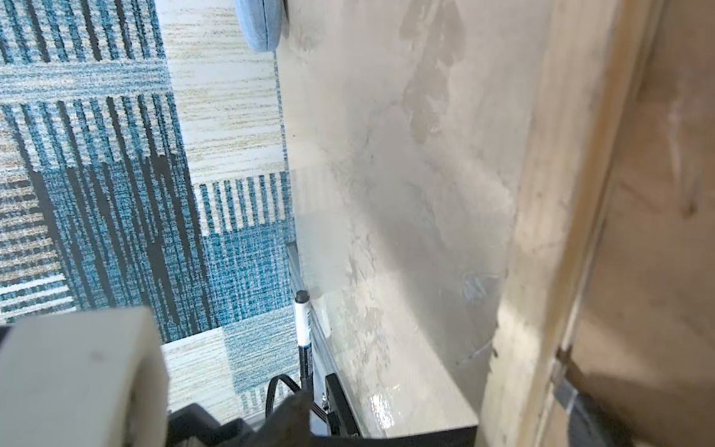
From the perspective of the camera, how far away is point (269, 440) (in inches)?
3.39

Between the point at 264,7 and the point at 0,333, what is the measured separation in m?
0.311

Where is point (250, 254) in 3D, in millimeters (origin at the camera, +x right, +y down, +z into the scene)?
(-141, 38, 639)

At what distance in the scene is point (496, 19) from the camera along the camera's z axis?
11.0 cm

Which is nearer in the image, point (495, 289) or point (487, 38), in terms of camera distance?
point (487, 38)

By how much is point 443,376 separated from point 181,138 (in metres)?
0.445

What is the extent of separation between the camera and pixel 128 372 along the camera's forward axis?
3.17 inches

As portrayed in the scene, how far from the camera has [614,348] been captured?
82mm

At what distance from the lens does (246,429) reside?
0.173 meters

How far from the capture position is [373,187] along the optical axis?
0.238 meters

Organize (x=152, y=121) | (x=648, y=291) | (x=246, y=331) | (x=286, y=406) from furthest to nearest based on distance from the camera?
(x=246, y=331) > (x=152, y=121) > (x=286, y=406) > (x=648, y=291)

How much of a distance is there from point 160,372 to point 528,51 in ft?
0.348

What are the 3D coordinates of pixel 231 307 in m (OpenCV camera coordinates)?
(-0.171, 0.109, 0.667)

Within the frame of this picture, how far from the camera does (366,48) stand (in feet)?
0.677

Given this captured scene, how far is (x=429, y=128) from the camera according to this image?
0.161m

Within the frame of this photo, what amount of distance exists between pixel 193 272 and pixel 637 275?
610 mm

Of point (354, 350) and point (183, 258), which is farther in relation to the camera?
point (183, 258)

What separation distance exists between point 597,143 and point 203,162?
21.28 inches

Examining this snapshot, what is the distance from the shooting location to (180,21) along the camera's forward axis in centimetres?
48.0

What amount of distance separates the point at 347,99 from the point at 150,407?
19.0 centimetres

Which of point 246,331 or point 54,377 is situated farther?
point 246,331

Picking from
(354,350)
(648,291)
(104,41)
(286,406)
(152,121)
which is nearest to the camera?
(648,291)

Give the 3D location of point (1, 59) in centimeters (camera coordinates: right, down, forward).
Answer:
(-32.7, -14.8, 45.6)
